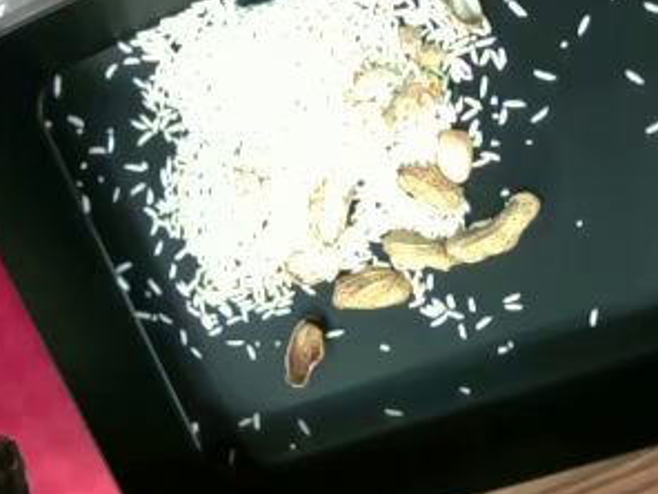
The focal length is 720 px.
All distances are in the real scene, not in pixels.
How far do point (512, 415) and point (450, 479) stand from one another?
0.03 meters

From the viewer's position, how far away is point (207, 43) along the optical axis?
0.24 m

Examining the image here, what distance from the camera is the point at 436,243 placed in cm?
24.3

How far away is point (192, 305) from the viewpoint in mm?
270

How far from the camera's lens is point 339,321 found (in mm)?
260

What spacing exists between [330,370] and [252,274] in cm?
4.5

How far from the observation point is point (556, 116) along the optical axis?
227 mm

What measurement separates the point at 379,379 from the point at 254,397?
4.8 centimetres

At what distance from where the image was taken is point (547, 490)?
0.883 feet

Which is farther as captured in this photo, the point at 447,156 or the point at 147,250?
the point at 147,250

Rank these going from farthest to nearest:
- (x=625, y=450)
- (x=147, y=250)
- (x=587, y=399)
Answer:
(x=147, y=250) → (x=587, y=399) → (x=625, y=450)

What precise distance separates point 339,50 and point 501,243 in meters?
0.08

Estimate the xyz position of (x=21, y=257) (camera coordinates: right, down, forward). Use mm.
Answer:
(-99, 3, 239)

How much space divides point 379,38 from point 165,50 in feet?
0.24

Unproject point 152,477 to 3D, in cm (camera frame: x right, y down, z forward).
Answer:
(-6.2, 8.1, 26.3)

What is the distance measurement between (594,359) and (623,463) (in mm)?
44

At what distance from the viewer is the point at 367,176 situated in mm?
240

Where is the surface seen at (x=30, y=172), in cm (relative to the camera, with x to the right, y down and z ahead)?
(-10.2, -2.6, 25.1)

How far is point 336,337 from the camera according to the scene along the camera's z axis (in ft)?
0.86

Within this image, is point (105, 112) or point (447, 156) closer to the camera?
point (447, 156)

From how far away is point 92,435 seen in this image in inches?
9.63

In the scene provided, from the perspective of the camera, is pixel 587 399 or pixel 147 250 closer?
pixel 587 399

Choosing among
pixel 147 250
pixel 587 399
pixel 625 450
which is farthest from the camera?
pixel 147 250
